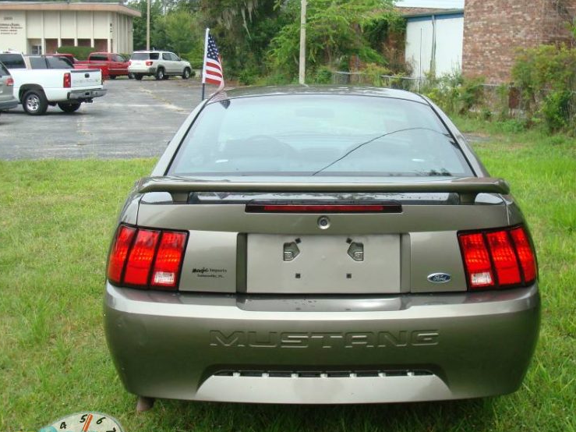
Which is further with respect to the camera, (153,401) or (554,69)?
(554,69)

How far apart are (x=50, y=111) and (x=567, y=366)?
21.8 metres

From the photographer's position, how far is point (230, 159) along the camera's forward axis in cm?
371

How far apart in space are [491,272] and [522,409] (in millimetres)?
900

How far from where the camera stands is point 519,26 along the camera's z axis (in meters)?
24.0

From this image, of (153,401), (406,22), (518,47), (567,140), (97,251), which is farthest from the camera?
(406,22)

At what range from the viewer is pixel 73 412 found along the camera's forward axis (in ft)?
11.9

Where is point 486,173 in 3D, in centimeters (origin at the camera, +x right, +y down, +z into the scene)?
(93, -20, 361)

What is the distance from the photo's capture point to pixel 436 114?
4237 mm

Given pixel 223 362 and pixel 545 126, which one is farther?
pixel 545 126

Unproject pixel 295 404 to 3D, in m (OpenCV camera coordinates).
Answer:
(0.03, 0.71, 2.98)

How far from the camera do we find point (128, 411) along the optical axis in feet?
12.0

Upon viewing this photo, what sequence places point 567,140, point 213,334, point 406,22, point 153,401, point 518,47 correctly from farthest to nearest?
point 406,22
point 518,47
point 567,140
point 153,401
point 213,334

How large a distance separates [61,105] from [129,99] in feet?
26.6

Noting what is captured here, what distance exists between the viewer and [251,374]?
3.01 m

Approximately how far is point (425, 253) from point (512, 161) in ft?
31.2

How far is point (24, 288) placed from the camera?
544cm

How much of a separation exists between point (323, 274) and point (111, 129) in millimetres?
16717

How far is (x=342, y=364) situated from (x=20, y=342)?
7.59 feet

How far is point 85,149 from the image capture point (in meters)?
14.8

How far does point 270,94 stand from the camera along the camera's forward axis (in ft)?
14.4

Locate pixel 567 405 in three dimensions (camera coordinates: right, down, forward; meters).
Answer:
(1.30, 0.88, 3.61)

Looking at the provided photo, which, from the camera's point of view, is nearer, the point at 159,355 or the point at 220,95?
the point at 159,355
